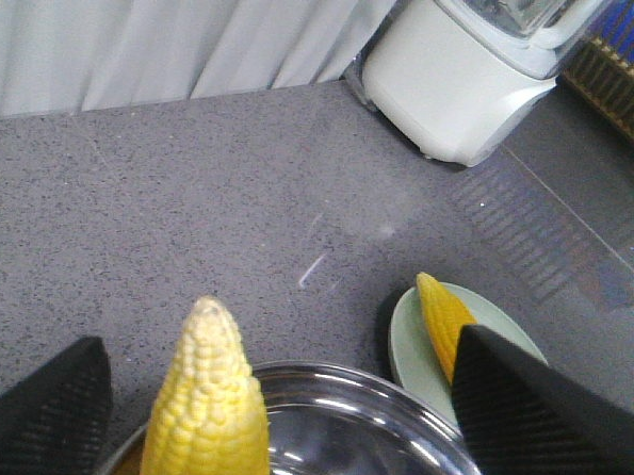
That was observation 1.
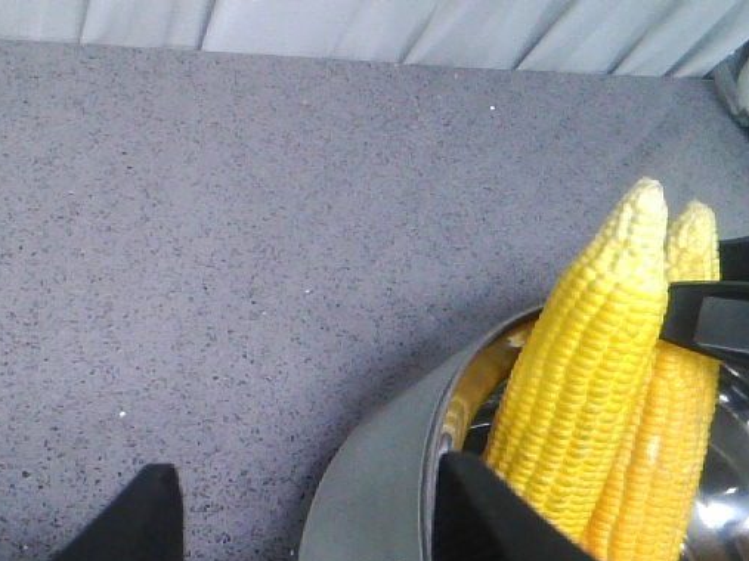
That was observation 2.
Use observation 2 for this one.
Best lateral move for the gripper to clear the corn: left.
